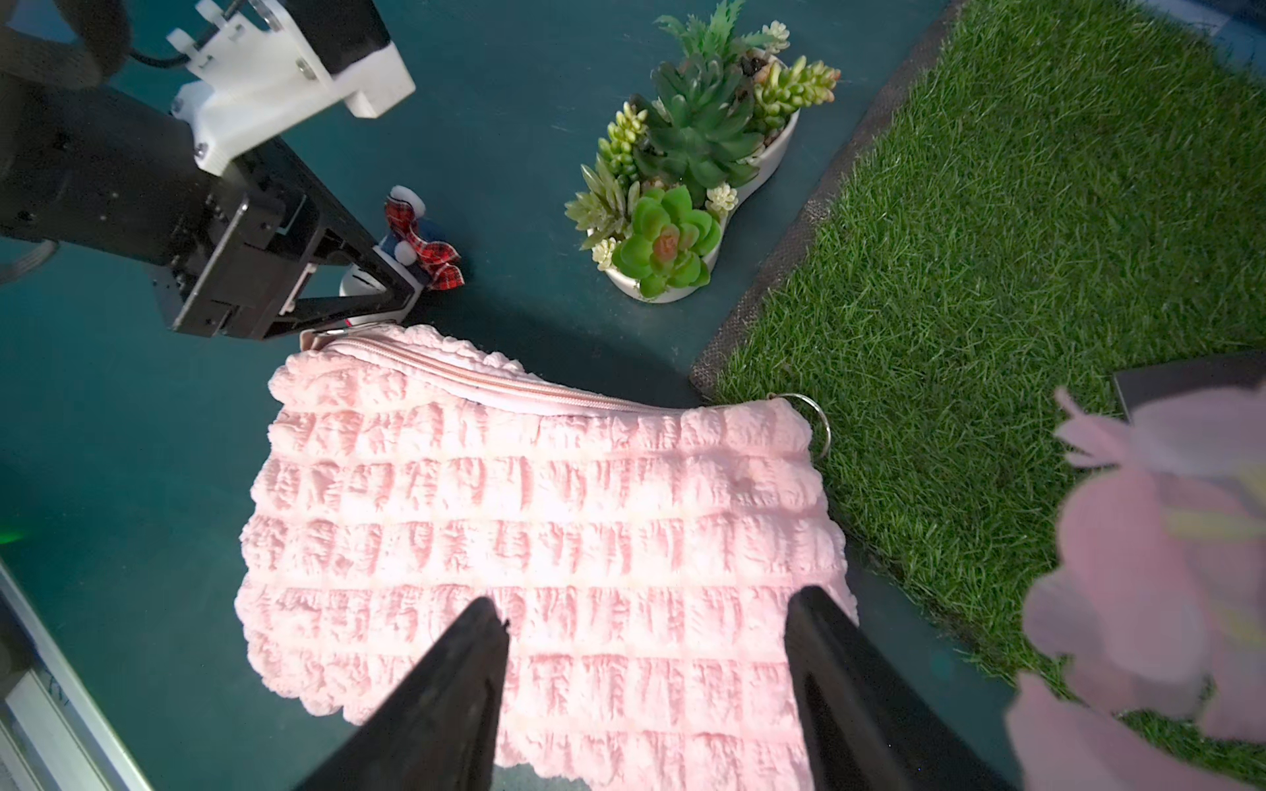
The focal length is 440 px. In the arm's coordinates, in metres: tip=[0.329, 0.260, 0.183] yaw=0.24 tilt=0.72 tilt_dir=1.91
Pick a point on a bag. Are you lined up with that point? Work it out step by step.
Bag: pixel (549, 514)
Spot straight below the gripper: (665, 566)
Offset right in the picture: about -0.053 m
Offset up in the picture: about 0.020 m
Picture right, in the arm's axes = (cos(yaw), sin(yaw)) = (cos(0.24), sin(0.24)) = (0.971, 0.238)
Picture up, in the arm's axes = (-sin(yaw), cos(yaw)) = (-0.238, 0.971)
Move = offset right * picture right + offset up * picture up = -0.053 * (0.971, 0.238) + 0.020 * (-0.238, 0.971) = (-0.056, 0.007) m
Goal = tip + move = (0.329, 0.260) + (-0.056, 0.007) = (0.273, 0.267) m
Length of the move = sqrt((-0.056)^2 + 0.007^2) = 0.056 m
Lined up (within 0.02 m)? 0.056 >= 0.02, so no
